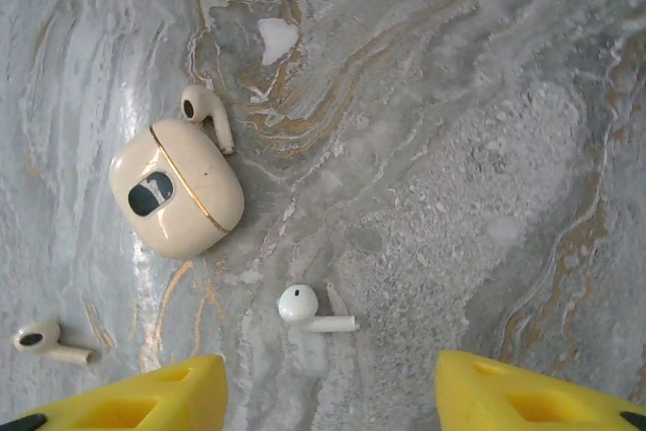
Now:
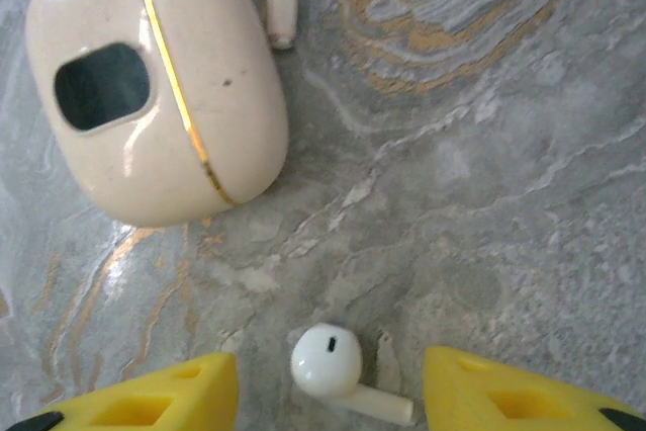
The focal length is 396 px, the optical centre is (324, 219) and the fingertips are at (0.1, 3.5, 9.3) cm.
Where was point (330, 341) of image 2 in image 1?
[296, 292]
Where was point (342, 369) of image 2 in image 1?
[306, 305]
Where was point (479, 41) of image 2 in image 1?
[323, 119]
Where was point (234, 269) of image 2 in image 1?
[236, 275]
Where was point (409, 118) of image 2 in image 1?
[302, 166]
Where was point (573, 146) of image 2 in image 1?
[387, 152]
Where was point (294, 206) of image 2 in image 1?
[258, 229]
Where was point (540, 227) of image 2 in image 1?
[387, 197]
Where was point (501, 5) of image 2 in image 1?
[327, 101]
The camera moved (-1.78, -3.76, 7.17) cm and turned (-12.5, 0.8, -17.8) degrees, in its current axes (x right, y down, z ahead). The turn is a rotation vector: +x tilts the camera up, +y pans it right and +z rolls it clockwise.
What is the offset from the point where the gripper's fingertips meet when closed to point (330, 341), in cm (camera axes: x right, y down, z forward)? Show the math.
In image 1: (296, 292)
Lens distortion: small
Without the rotation = (296, 292) rotated by (12.5, -0.8, 17.8) degrees = (283, 193)
Shift in y = 193 - 341 = -148 px
Pixels from centre = 193 - 219 = -26 px
Depth = (focal length · move down - pixels from centre · move ahead) / shift = (396 · (-3.76) - (-26) · 7.17) / (-148) = (-1488.96 - (-186.42)) / (-148) = -1302.54 / (-148) = 8.8 cm
Right of the camera = (x - centre x) · depth / focal length = (330 - 324) · 8.8 / 396 = 0.1 cm
Down from the camera = (y - centre y) · depth / focal length = (341 - 219) · 8.8 / 396 = 2.7 cm
From the fingertips = (right, down, depth) - fingertips = (0.1, 2.7, 8.8) - (0.1, 3.5, 9.3) = (0.0, -0.8, -0.5) cm
Would closing now pinch that exact spot? yes
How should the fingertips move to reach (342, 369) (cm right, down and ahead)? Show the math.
In image 1: (306, 305)
Lens distortion: small
Without the rotation = (306, 305) rotated by (12.5, -0.8, 17.8) degrees = (289, 208)
Shift in y = 208 - 369 = -161 px
Pixels from centre = 208 - 219 = -11 px
Depth = (focal length · move down - pixels from centre · move ahead) / shift = (396 · (-3.76) - (-11) · 7.17) / (-161) = (-1488.96 - (-78.87)) / (-161) = -1410.09 / (-161) = 8.8 cm
Right of the camera = (x - centre x) · depth / focal length = (342 - 324) · 8.8 / 396 = 0.4 cm
Down from the camera = (y - centre y) · depth / focal length = (369 - 219) · 8.8 / 396 = 3.3 cm
From the fingertips = (right, down, depth) - fingertips = (0.4, 3.3, 8.8) - (0.1, 3.5, 9.3) = (0.3, -0.2, -0.5) cm
Would closing now pinch that exact spot? yes
